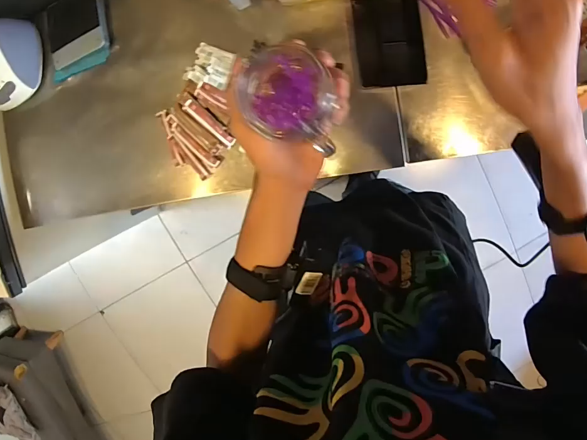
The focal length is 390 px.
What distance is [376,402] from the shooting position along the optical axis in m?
0.240

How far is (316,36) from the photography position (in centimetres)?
56.5

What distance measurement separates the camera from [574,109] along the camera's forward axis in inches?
6.71

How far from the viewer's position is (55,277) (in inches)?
64.97

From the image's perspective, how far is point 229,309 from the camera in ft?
1.237

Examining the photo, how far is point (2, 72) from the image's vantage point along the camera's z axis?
0.527 m

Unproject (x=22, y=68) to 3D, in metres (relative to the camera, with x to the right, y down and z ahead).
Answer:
(-0.558, -0.298, 0.594)

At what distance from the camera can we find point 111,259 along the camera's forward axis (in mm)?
1550

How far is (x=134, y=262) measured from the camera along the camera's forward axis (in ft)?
5.132

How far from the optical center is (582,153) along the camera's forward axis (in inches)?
7.59

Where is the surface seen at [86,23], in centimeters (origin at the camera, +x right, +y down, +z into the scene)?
(-38.2, -35.0, 55.9)

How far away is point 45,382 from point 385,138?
186.1cm

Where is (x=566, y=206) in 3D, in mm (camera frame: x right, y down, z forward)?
(200, -9, 232)

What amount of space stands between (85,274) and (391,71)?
1621 mm
